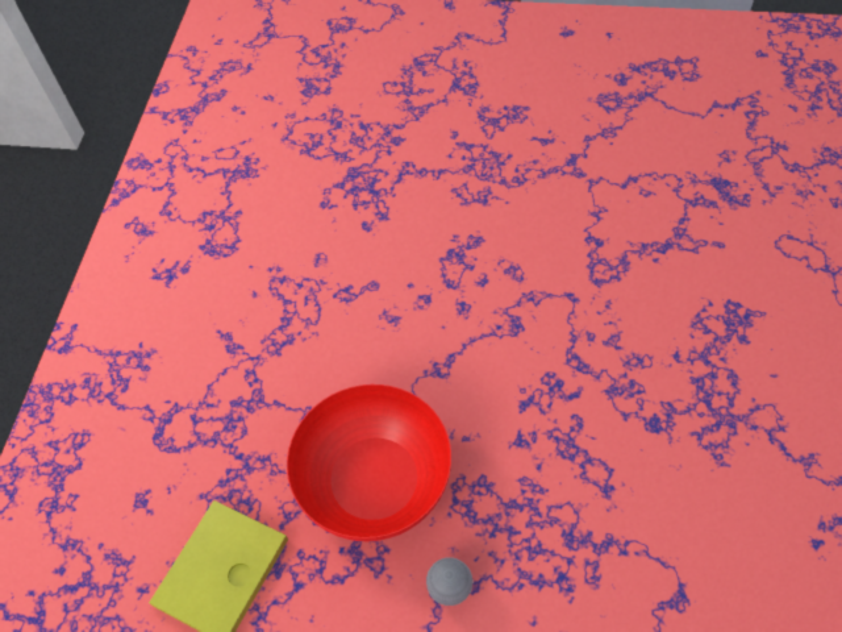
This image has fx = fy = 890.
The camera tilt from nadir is 33°.
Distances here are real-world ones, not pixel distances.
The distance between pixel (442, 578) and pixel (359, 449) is 16.0 centimetres.
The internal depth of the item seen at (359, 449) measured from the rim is 4.8 centimetres.
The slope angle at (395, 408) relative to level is 55°.
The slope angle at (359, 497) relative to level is 0°.
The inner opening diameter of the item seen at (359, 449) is 14.6 centimetres.
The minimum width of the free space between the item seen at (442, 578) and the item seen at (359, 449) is 3.5 centimetres.
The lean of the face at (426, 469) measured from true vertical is 52°.
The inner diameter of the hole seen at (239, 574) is 2.1 centimetres.
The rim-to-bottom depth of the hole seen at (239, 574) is 0.4 centimetres.
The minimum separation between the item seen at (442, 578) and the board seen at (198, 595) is 13.4 centimetres.
